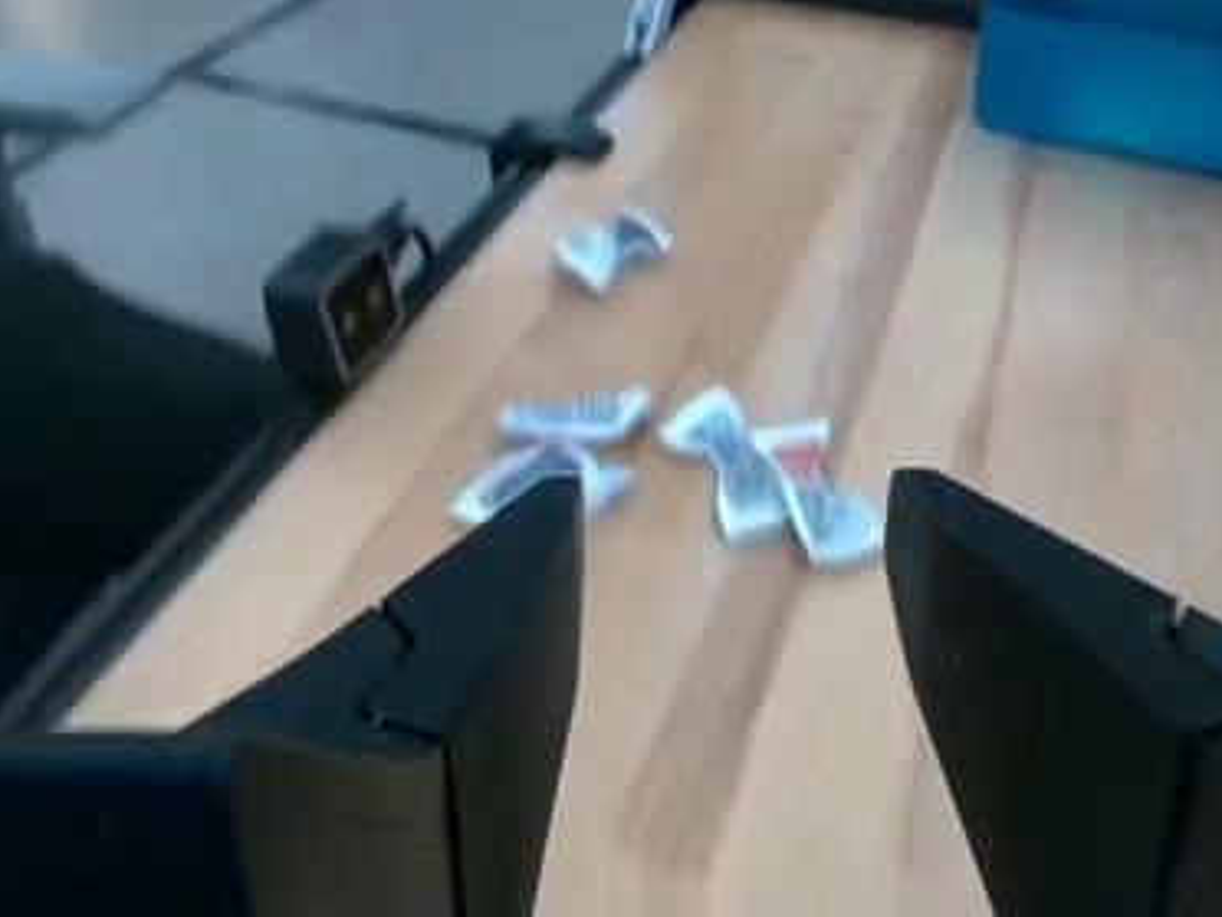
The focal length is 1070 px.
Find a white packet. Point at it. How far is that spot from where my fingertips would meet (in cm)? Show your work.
Where the fingertips would meet: at (735, 509), depth: about 10.9 cm
White packet: at (599, 419), depth: about 39.2 cm
Ahead = object depth - fingertip depth = 39.2 - 10.9 = 28.3 cm
Right of the fingertips: about -2.2 cm
Down from the fingertips: about 1.5 cm
Total distance = sqrt(ahead^2 + right^2 + down^2) = sqrt(28.3^2 + (-2.2)^2 + 1.5^2) = 28.4 cm
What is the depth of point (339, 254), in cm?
39.5
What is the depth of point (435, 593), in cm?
7.6
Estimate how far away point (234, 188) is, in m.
2.046
